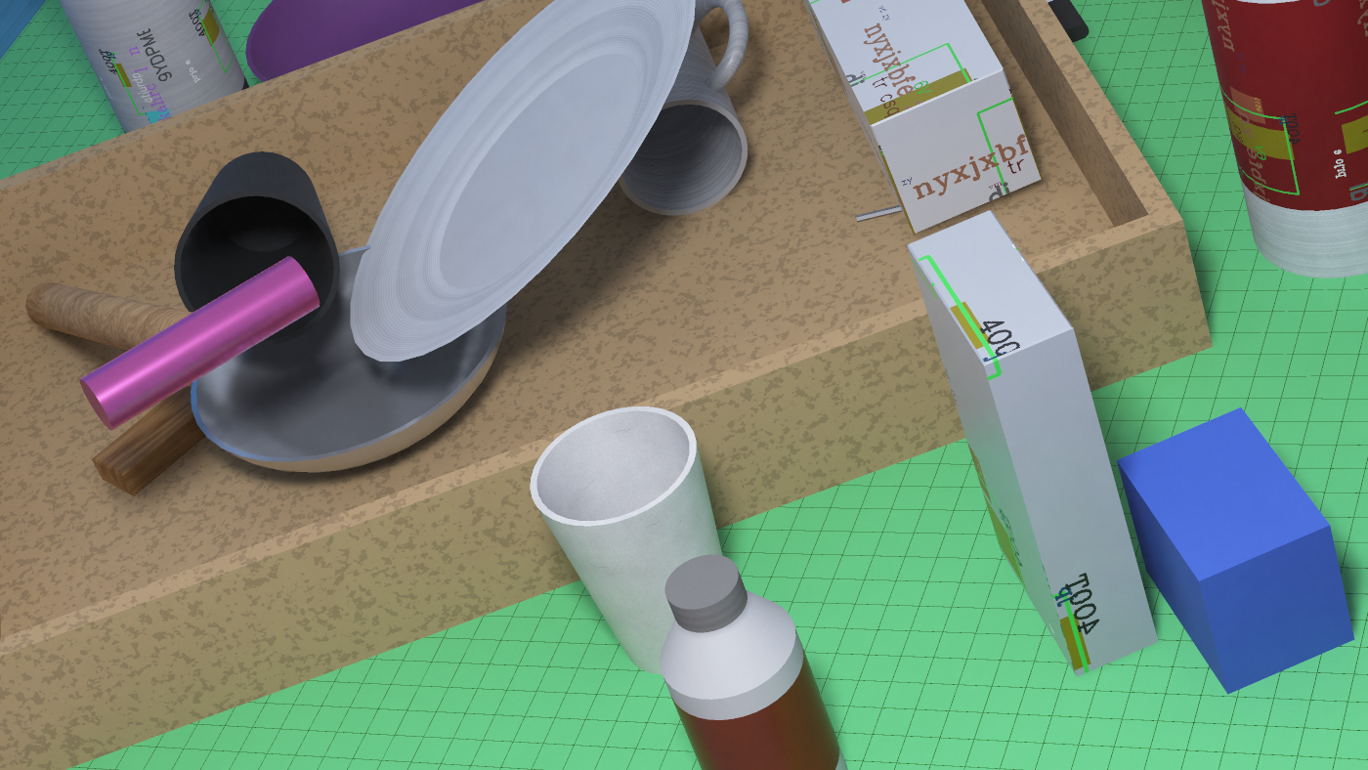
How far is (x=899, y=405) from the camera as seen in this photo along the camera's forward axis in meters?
1.383

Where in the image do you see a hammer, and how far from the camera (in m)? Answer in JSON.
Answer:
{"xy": [169, 334], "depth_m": 1.369}

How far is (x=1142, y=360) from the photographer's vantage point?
1.397m

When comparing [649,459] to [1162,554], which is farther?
[649,459]

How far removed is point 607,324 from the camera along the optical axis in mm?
1541

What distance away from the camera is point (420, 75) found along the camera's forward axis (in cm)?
168.1

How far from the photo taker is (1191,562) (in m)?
1.206

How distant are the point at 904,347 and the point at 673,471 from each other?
0.396 ft

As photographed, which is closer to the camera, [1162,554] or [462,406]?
[1162,554]

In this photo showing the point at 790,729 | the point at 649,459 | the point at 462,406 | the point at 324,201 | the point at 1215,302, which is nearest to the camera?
the point at 790,729

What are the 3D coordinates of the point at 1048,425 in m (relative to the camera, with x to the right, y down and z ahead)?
(0.141, 0.016, 1.187)

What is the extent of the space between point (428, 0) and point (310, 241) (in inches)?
11.35

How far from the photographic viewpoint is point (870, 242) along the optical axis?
153.0cm

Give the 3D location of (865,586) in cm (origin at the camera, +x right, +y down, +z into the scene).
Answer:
(8.0, 8.9, 134.6)

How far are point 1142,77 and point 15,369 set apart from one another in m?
0.624

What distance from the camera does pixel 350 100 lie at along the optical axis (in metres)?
1.681

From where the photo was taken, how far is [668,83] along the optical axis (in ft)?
4.663

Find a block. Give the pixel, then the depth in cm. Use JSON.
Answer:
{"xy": [1236, 549], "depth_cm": 120.5}

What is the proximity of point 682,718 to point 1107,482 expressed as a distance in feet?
0.635
